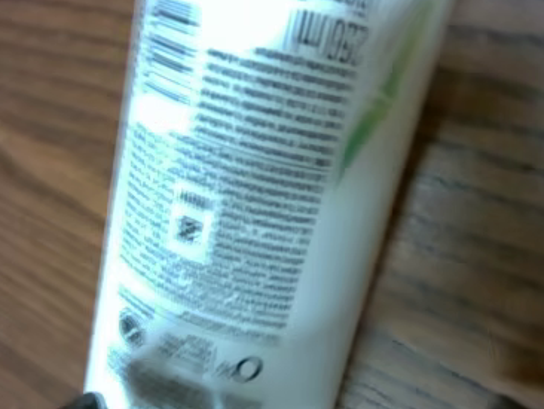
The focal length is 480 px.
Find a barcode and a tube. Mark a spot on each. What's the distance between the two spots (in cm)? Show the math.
Barcode: pixel (173, 29), depth ~ 7.2 cm
Tube: pixel (283, 64), depth ~ 6.9 cm
Difference in the image plane ~ 1.8 cm
Depth difference = 7.2 - 6.9 = 0.3 cm
Total distance = sqrt(difference in the image plane**2 + depth difference**2) = sqrt(1.8**2 + 0.3**2) = 1.8 cm
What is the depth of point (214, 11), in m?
0.07
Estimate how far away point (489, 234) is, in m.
0.10
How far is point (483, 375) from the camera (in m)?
0.11
